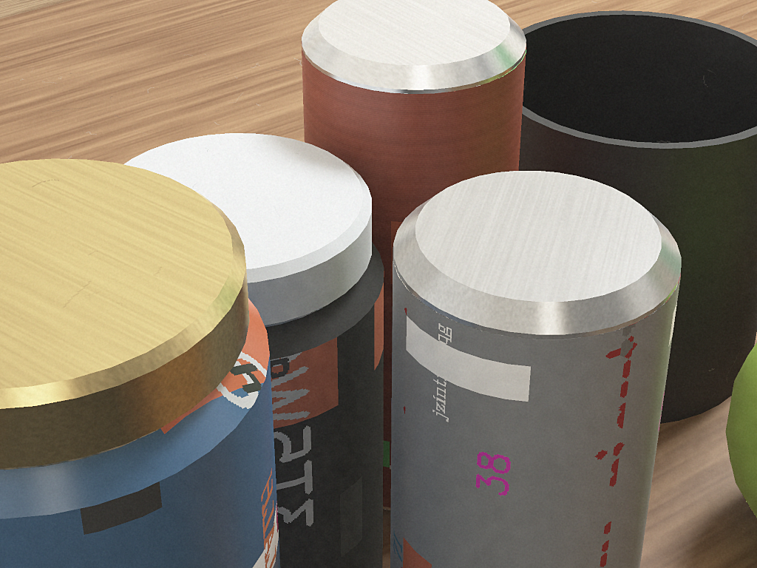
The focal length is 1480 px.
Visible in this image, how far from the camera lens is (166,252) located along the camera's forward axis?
23.9cm

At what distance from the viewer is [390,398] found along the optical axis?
1.236 feet

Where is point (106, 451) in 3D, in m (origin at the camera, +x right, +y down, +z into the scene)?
(-0.041, 0.025, 0.221)

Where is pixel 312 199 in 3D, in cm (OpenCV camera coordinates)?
(-1.4, -1.8, 31.9)

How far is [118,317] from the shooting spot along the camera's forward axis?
0.734 feet

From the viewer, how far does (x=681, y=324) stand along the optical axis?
41.5cm

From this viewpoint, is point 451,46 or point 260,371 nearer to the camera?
point 260,371

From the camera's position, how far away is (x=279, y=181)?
32.5 centimetres

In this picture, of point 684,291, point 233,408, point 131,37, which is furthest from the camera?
point 131,37

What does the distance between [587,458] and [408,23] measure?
125mm

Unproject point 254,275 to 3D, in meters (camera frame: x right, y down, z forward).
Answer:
(-0.025, -0.002, 0.297)

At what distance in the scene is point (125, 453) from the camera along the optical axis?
0.728 ft

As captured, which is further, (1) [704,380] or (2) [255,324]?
(1) [704,380]

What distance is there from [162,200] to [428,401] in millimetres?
61

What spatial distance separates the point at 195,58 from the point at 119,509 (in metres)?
0.44

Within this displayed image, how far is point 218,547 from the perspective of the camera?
24.0 centimetres

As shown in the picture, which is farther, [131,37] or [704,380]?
[131,37]

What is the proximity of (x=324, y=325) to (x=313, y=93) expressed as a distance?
0.06m

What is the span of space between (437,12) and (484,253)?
105mm

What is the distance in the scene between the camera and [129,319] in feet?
0.73

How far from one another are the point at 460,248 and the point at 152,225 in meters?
0.06

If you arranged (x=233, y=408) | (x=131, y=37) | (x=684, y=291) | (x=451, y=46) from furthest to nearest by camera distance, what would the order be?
(x=131, y=37) → (x=684, y=291) → (x=451, y=46) → (x=233, y=408)

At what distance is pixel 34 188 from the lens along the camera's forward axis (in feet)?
0.84
